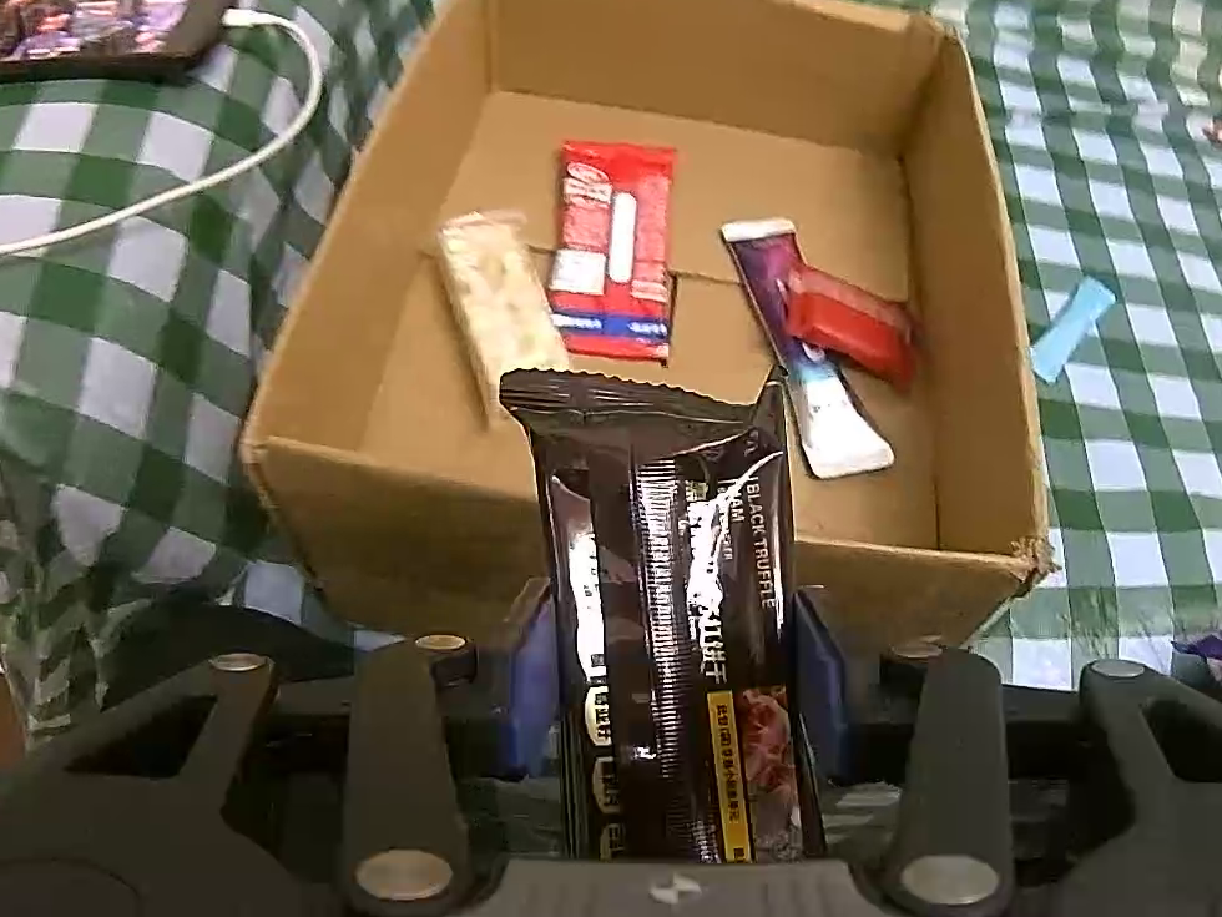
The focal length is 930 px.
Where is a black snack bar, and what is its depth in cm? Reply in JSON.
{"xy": [672, 545], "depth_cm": 14.2}
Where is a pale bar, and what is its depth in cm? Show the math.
Location: (498, 296)
Opposite edges: (455, 324), (546, 293)
Span in the image = √((546 − 455)² + (324 − 293)²) = 96 px
Real span ≈ 4.4 cm
Depth = focal length × real span / span in the image = 930 × 4.4 / 96 = 42.6 cm
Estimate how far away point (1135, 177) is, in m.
0.62
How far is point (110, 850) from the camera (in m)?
0.05
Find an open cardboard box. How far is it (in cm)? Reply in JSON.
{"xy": [984, 246], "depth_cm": 40.2}
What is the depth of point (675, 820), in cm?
13.2
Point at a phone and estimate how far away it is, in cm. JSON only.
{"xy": [86, 28], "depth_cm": 34.3}
